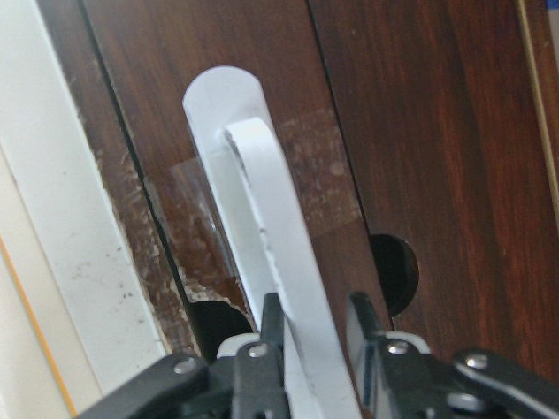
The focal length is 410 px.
I wonder if the point at <39, 375> is further away from the camera than the handle at <263, 217>. Yes.
what depth is the point at <122, 54> at The point at <122, 54> sits about 14.6 centimeters away.
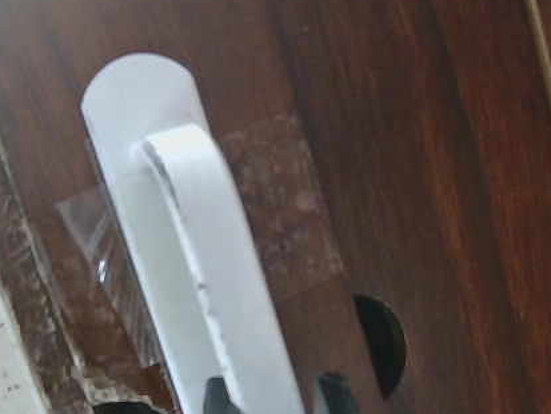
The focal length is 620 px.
I wonder if the point at <219, 166> is further away from the camera than the taped handle mount at <128, 96>. No.
what depth is the point at <526, 127> at The point at <526, 127> sits about 22.0 centimeters away.
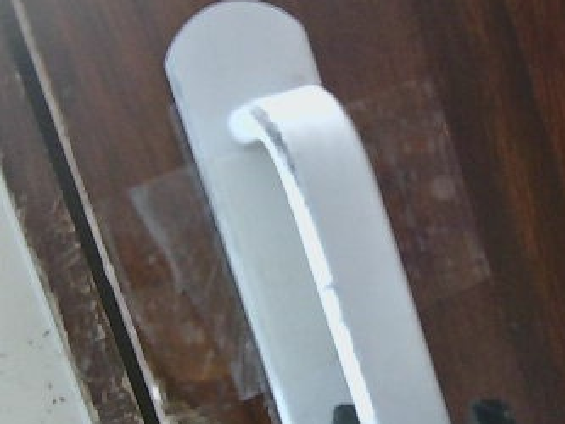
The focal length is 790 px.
I wonder if the white handle at <336, 278> is further away from the camera than the point at <559, 27>. No.
what depth is the point at <547, 7> at The point at <547, 7> sits about 24.7 centimeters away.
